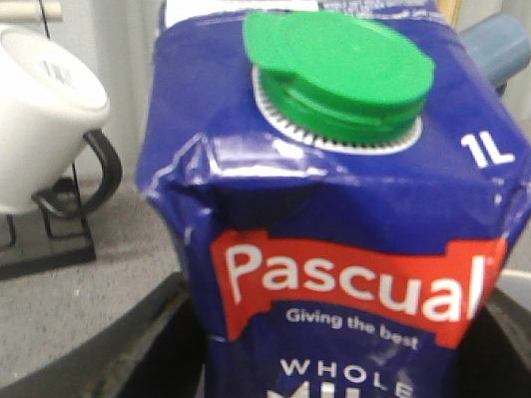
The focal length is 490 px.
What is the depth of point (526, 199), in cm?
7.1
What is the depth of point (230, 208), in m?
0.069
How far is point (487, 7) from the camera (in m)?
0.676
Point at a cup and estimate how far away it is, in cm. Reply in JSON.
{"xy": [53, 101], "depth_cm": 28.1}
